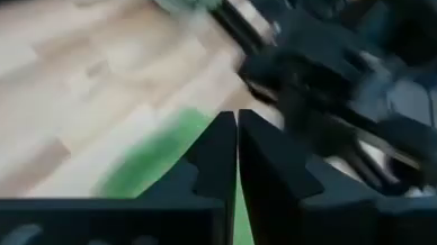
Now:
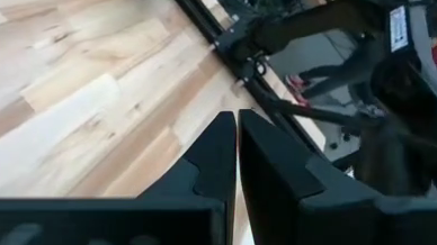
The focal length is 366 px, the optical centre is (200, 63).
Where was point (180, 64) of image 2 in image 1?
[221, 84]
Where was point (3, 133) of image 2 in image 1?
[40, 179]
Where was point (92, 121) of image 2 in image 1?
[130, 158]
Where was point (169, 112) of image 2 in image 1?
hidden
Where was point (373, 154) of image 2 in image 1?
out of view
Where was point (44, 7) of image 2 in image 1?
[77, 38]
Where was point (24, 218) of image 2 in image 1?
on the gripper
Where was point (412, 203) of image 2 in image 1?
on the gripper
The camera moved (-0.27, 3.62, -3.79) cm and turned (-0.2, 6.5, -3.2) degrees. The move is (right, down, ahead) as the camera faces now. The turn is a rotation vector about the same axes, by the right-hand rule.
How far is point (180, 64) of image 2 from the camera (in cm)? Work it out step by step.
Match in image 1: (221, 84)
Lens distortion: small
With the camera's turn undone = (221, 84) rotated by (0.2, -6.5, 3.2) degrees = (178, 83)
Disparity in y = 83 - 64 = 19 px
Pixels from centre = 83 - 63 = 20 px
Depth = (focal length * move down - pixels from centre * move ahead) / disparity = (366 * 3.62 - 20 * (-3.79)) / 19 = (1324.92 - (-75.8)) / 19 = 1400.72 / 19 = 73.7 cm
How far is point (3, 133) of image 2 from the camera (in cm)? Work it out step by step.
Match in image 1: (40, 179)
Lens distortion: small
With the camera's turn undone = (40, 179) rotated by (0.2, -6.5, 3.2) degrees = (-19, 174)
Disparity in y = 174 - 133 = 41 px
Pixels from centre = 174 - 63 = 111 px
Depth = (focal length * move down - pixels from centre * move ahead) / disparity = (366 * 3.62 - 111 * (-3.79)) / 41 = (1324.92 - (-420.69)) / 41 = 1745.61 / 41 = 42.6 cm
